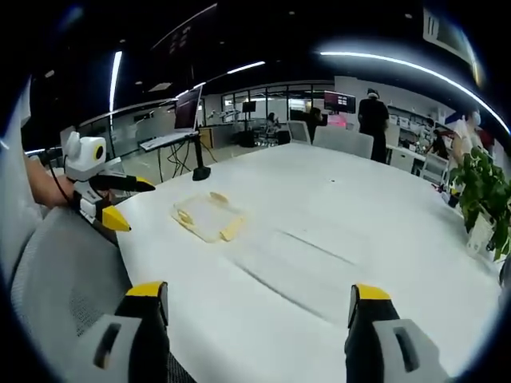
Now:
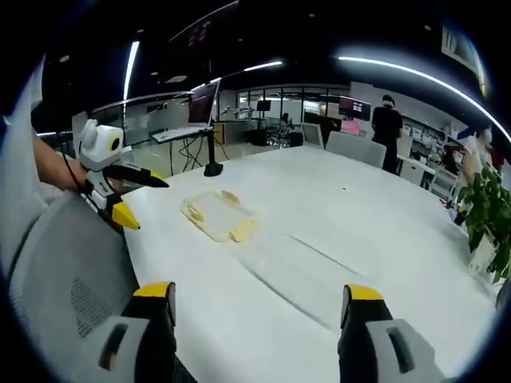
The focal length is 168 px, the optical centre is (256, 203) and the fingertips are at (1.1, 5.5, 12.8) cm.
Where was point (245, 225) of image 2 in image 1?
[235, 224]
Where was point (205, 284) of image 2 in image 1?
[197, 284]
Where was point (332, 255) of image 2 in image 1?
[324, 247]
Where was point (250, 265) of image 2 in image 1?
[241, 262]
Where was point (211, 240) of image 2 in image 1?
[202, 241]
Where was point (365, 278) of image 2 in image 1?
[359, 267]
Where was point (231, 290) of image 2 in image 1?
[223, 289]
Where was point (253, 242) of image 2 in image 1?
[243, 240]
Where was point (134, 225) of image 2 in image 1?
[125, 226]
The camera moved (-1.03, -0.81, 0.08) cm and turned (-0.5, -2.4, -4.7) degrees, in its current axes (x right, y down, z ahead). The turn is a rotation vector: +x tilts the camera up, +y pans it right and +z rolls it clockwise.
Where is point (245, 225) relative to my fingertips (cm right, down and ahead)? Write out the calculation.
Same point in image 1: (235, 224)
Lens distortion: small
Corrected for the turn = (235, 224) rotated by (0.5, 2.4, 4.7) degrees = (241, 221)
Parallax in x = 241 − 245 = -4 px, too small to triangulate
Depth ≈ 32.9 cm
Right of the camera = (x − centre x) × depth ÷ focal length = (245 − 256) × 32.9 ÷ 168 = -2.2 cm
Down from the camera = (y − centre y) × depth ÷ focal length = (225 − 203) × 32.9 ÷ 168 = 4.3 cm
From the fingertips = (right, down, depth) − fingertips = (-2.2, 4.3, 32.9) − (1.1, 5.5, 12.8) = (-3.3, -1.2, 20.1) cm
Between the fingers? no
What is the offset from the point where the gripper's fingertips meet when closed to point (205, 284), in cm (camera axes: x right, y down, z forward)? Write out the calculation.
Same point in image 1: (197, 284)
Lens distortion: too large to triangulate
Depth ≈ 21.3 cm
Right of the camera ≈ -7.3 cm
Down from the camera ≈ 11.6 cm
From the fingertips = (right, down, depth) − fingertips = (-7.3, 11.6, 21.3) − (1.1, 5.5, 12.8) = (-8.4, 6.1, 8.5) cm
Between the fingers? no
